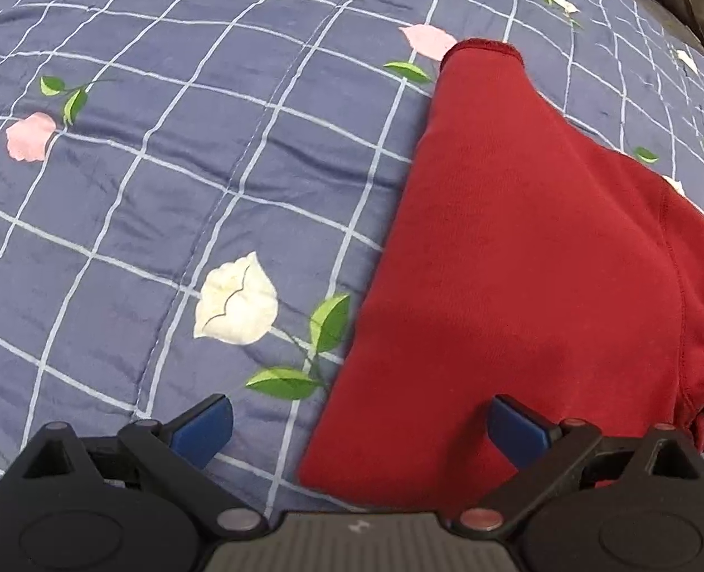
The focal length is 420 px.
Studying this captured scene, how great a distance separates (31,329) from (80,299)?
36mm

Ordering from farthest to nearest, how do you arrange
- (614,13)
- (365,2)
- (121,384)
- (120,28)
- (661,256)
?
1. (614,13)
2. (365,2)
3. (120,28)
4. (661,256)
5. (121,384)

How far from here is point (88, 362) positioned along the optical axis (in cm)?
17.8

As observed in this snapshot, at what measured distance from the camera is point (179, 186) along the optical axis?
0.216 meters

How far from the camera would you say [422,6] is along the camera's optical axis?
0.296 meters

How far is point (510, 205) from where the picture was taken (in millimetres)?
176

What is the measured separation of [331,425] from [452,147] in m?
0.139

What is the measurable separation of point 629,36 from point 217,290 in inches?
21.43

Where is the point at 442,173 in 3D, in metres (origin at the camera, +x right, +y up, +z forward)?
(0.042, 0.052, 0.184)

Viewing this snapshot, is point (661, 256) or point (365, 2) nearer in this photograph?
point (661, 256)

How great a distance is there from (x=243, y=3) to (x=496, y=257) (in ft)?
0.936

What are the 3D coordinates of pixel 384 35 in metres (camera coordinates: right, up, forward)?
(0.024, 0.196, 0.280)

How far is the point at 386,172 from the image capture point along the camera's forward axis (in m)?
0.240

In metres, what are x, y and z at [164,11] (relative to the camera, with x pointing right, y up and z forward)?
(-0.155, 0.228, 0.260)

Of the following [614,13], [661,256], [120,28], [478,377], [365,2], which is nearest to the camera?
[478,377]

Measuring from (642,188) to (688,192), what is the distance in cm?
16.0

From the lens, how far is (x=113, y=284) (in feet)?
0.633

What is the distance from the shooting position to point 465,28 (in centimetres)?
29.5

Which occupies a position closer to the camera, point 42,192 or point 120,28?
point 42,192

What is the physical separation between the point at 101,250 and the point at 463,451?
0.207m

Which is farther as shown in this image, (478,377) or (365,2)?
(365,2)

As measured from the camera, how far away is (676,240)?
8.35 inches
